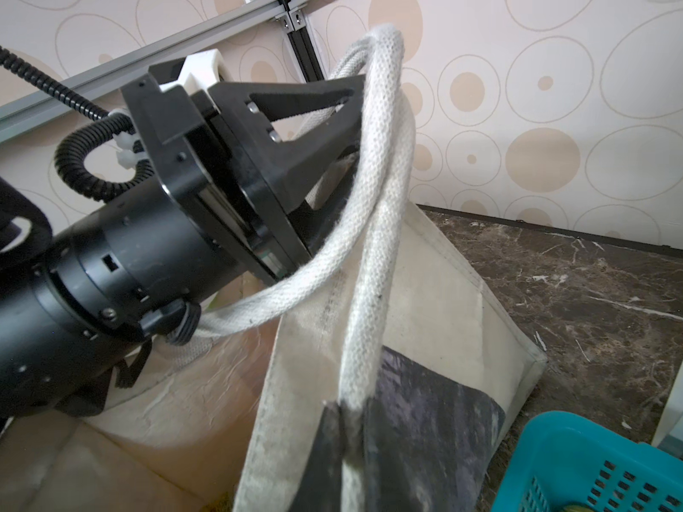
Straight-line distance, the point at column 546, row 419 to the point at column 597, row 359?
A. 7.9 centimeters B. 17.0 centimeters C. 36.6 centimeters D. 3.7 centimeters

B. 17.0 centimeters

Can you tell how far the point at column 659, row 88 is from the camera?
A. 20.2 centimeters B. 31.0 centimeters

B. 31.0 centimeters

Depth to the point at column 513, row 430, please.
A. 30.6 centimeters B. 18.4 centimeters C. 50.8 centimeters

A. 30.6 centimeters

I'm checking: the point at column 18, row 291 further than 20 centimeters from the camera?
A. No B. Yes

A. No

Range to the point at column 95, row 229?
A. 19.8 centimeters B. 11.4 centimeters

B. 11.4 centimeters

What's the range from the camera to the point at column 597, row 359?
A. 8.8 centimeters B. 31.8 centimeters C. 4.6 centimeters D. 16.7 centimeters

B. 31.8 centimeters

